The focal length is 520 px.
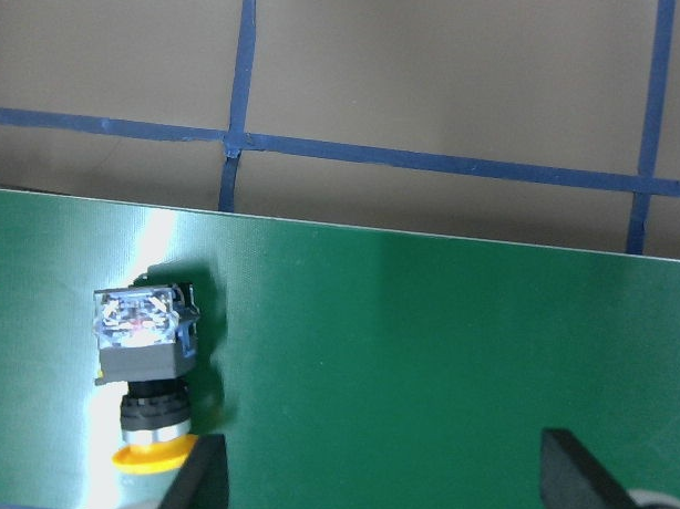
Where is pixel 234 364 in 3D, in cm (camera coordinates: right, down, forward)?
(-5.0, 5.2, 24.3)

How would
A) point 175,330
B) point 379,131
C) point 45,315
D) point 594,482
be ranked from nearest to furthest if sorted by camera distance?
1. point 594,482
2. point 175,330
3. point 45,315
4. point 379,131

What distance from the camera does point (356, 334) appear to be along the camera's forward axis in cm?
24.1

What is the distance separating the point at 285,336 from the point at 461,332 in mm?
82

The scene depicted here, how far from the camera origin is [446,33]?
301mm

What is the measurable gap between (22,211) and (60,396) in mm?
90

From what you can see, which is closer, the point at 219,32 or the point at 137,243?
the point at 137,243

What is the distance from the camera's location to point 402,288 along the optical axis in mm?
239

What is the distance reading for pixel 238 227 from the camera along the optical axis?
240 millimetres

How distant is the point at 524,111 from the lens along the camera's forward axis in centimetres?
30.2

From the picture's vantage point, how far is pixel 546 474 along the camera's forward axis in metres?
0.14

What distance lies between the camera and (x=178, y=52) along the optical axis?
0.31 meters

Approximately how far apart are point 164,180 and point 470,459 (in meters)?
0.23

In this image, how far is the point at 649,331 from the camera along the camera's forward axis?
23.6cm

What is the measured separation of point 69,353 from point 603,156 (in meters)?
0.31

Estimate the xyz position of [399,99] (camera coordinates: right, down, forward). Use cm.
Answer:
(3.5, -9.2, 30.4)

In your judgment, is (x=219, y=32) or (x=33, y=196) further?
(x=219, y=32)

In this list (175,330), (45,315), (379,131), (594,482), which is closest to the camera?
(594,482)

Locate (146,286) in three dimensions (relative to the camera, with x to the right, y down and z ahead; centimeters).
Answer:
(-9.1, 1.5, 24.4)

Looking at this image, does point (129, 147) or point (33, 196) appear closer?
point (33, 196)

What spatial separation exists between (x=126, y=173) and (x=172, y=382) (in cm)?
14.1

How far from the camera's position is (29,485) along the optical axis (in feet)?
0.81

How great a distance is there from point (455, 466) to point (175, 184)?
8.64 inches
